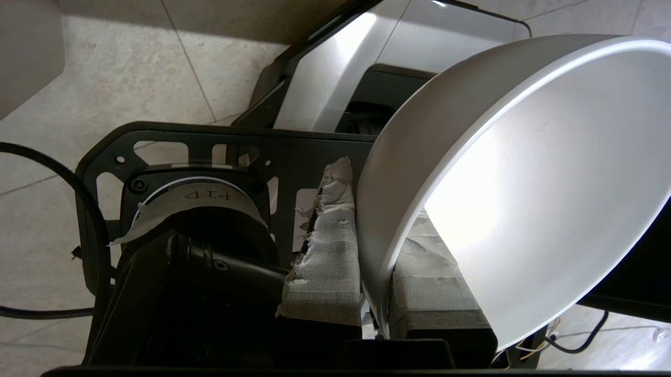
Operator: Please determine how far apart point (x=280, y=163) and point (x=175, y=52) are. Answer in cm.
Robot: Close to 43.6 centimeters.
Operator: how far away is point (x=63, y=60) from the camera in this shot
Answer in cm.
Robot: I'd say 50.8 centimeters.
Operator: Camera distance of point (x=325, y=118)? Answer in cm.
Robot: Somewhere near 45.7 centimeters.
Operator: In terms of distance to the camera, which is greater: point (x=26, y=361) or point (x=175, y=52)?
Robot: The more distant is point (x=26, y=361).
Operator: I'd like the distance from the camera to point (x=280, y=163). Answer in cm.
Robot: It's about 25.2 centimeters away.
